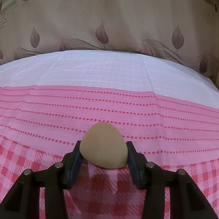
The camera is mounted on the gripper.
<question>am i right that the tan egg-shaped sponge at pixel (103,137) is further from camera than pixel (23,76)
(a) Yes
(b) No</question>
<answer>b</answer>
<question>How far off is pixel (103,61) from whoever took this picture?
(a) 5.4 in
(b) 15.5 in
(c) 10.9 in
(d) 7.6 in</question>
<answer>c</answer>
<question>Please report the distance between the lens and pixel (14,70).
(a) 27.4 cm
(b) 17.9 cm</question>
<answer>a</answer>
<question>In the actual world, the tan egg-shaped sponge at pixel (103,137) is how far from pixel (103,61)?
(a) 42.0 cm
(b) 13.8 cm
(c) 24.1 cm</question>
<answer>c</answer>
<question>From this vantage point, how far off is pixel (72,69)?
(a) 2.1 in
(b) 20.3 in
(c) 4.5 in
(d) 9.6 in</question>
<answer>d</answer>
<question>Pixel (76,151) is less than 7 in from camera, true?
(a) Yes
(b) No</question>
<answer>a</answer>
